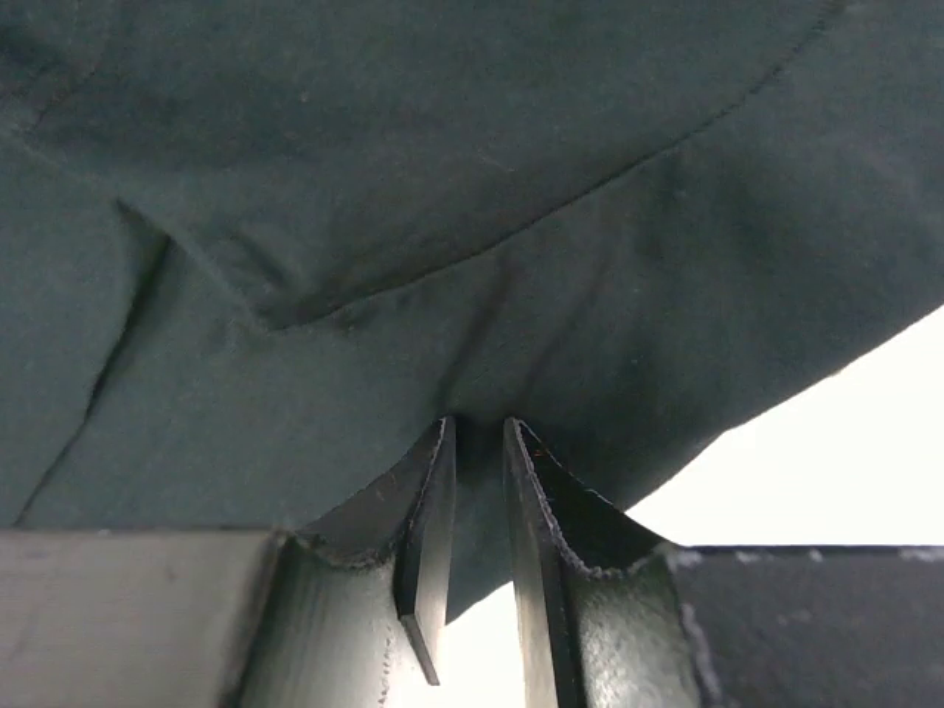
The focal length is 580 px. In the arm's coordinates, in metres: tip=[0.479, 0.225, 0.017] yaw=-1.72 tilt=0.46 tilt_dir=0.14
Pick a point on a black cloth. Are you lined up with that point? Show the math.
Black cloth: pixel (306, 229)
Going straight down, the gripper lands at: (478, 432)
Gap right in the picture ≈ -0.035 m
Gap up in the picture ≈ 0.053 m
Picture right, in the arm's axes = (cos(yaw), sin(yaw)) = (cos(-1.72), sin(-1.72)) = (-0.149, -0.989)
Picture up, in the arm's axes = (-sin(yaw), cos(yaw)) = (0.989, -0.149)
Move = gap right × picture right + gap up × picture up = -0.035 × (-0.149, -0.989) + 0.053 × (0.989, -0.149) = (0.058, 0.027) m
New position = tip + move = (0.479, 0.225) + (0.058, 0.027) = (0.537, 0.252) m
Length of the move = √(0.058² + 0.027²) = 0.064 m
Lined up (within 0.02 m)? 0.064 ≥ 0.02, so no
